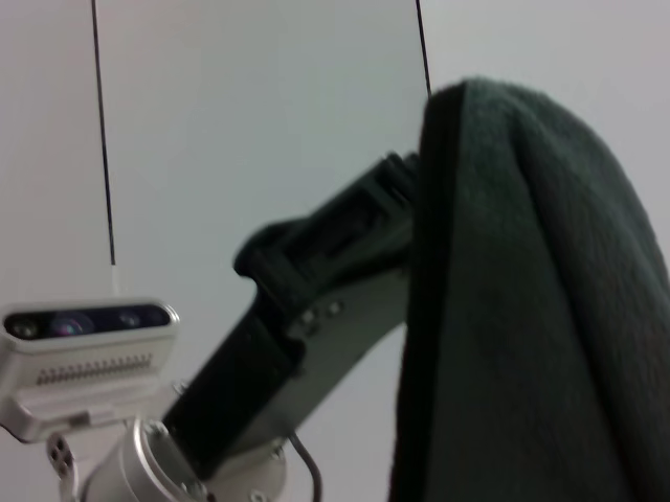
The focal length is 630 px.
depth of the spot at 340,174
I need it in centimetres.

76.1cm.

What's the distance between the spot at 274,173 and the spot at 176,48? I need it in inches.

7.0in.

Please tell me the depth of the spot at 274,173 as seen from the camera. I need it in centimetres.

73.5cm.

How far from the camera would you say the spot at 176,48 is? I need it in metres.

0.722m.

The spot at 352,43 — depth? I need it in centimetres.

79.7cm.

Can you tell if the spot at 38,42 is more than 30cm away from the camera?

Yes.

